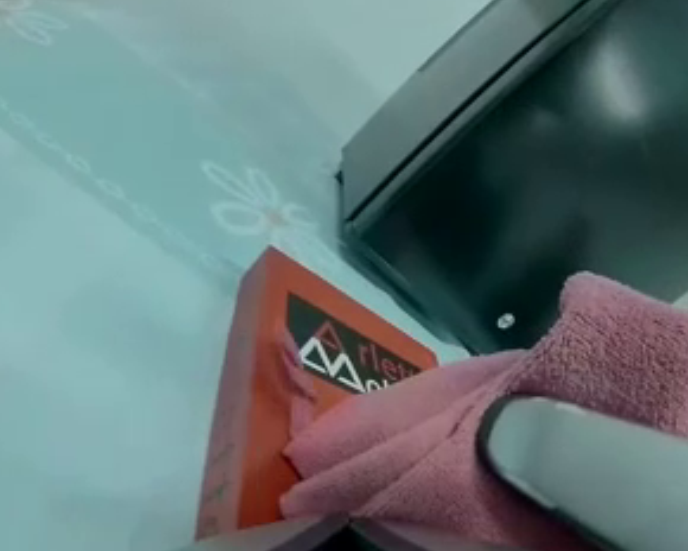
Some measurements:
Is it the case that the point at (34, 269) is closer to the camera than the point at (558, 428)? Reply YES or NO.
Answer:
NO
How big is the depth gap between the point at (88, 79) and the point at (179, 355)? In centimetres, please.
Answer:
It's 10.3 cm deeper.
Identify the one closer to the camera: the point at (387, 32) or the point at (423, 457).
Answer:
That would be the point at (423, 457).
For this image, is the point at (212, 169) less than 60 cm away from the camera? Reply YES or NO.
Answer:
YES
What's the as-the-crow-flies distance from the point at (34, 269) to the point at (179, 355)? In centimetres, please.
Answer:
Around 7.7 cm, point to point.
